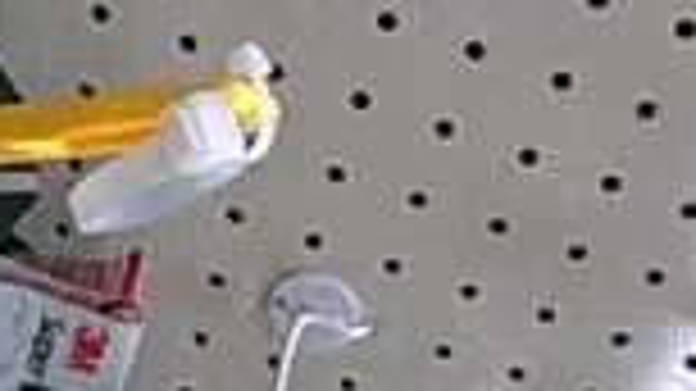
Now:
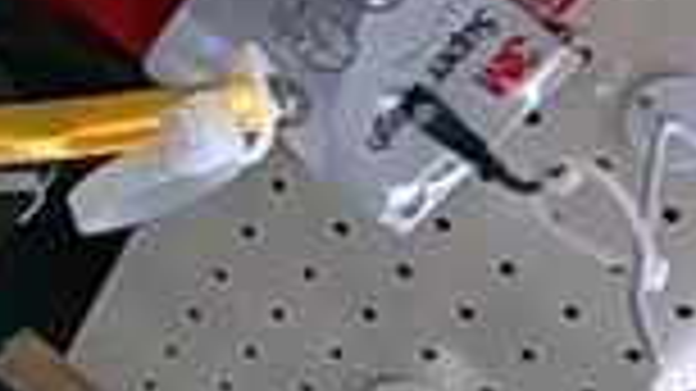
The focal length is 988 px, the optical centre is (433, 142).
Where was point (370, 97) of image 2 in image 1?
out of view
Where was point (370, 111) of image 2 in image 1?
out of view
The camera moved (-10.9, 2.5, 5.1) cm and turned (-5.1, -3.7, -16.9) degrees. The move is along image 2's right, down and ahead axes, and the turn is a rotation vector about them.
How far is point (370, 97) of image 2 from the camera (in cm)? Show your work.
Same point in image 1: out of view, so can't triangulate
Depth: about 25.2 cm
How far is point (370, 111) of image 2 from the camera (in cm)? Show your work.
Same point in image 1: out of view, so can't triangulate
Depth: about 25.4 cm
